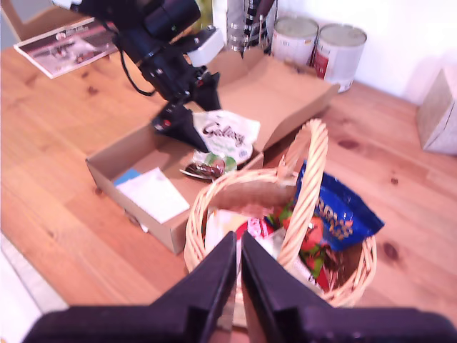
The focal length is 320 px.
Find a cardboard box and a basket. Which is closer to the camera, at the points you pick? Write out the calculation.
Cardboard box: pixel (437, 114), depth: about 60.7 cm
Basket: pixel (246, 184), depth: about 42.9 cm
Comparison: 42.9 < 60.7
Answer: basket
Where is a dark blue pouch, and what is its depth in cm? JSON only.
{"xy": [350, 221], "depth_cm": 35.1}
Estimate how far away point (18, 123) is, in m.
0.66
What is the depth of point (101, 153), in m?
0.53
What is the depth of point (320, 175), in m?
0.24
